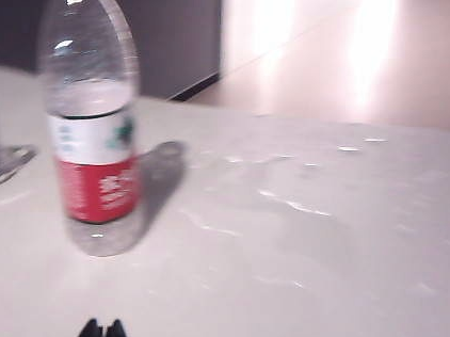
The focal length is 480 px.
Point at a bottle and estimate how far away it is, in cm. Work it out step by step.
Location: (86, 48)
Edge pixels: (46, 107), (136, 93)
Size in the image = √((136 - 46)² + (107 - 93)²) = 91 px
True size ≈ 6.2 cm
Distance from the camera = focal length · true size / size in the image = 480 · 6.2 / 91 = 32.7 cm
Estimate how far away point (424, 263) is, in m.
0.374
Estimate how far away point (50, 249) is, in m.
0.407
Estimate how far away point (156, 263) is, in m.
0.386
